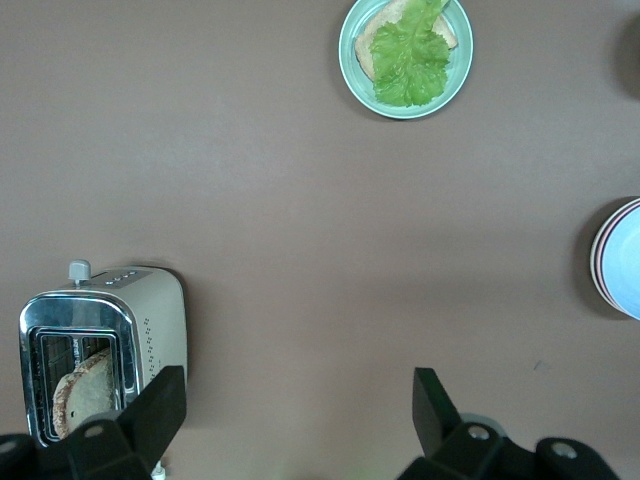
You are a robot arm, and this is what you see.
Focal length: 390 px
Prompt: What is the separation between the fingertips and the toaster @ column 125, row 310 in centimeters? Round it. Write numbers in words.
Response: thirty-nine centimetres

